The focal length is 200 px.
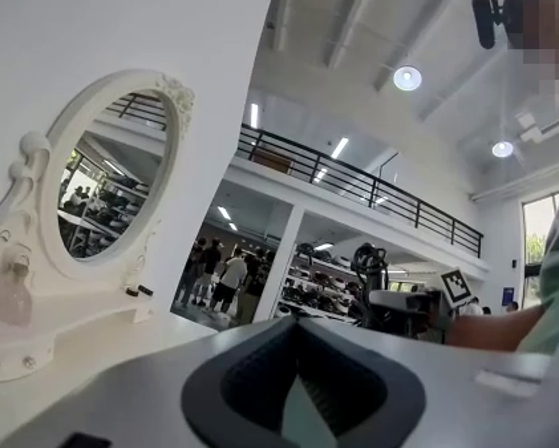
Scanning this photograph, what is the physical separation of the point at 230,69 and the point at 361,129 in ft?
15.093

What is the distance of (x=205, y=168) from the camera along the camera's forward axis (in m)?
1.160

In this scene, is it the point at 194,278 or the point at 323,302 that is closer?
the point at 323,302

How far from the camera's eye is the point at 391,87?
12.339ft

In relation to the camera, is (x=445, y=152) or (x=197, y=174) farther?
(x=445, y=152)

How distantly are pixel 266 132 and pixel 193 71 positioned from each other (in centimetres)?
348.5

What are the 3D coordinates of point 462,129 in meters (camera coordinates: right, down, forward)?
(4.745, -2.454, 3.759)

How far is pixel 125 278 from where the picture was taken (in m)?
0.691

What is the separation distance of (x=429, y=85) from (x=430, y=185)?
2.592 m

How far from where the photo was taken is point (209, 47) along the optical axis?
0.618m

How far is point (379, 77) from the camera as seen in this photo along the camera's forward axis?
12.130 ft

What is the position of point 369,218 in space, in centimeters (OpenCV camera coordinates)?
(175.8, -10.0, 369.0)

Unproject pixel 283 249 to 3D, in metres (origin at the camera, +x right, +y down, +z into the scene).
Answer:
(0.066, 0.428, 3.369)

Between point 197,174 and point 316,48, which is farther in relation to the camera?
point 316,48

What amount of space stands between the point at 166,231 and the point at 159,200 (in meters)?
0.213

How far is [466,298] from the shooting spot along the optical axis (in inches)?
9.71

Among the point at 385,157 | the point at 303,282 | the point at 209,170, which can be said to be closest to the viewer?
the point at 209,170

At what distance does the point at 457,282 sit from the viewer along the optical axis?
266 mm

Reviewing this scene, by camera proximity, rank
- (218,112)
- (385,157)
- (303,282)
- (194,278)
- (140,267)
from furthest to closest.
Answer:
(385,157), (194,278), (303,282), (218,112), (140,267)

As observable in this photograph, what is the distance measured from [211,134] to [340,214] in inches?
119.05

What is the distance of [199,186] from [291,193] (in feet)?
8.285

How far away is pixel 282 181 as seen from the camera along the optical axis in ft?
11.632

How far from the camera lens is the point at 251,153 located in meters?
3.693
